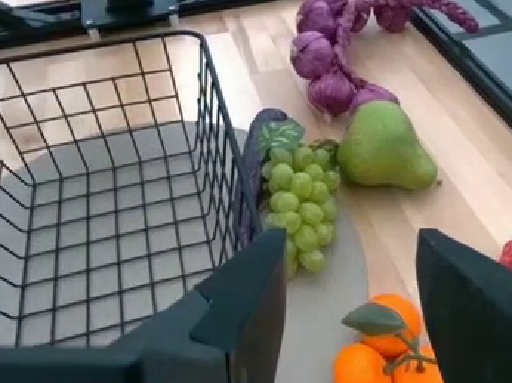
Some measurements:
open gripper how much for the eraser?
No eraser in view, so I can't say.
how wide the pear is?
Roughly 7.3 cm.
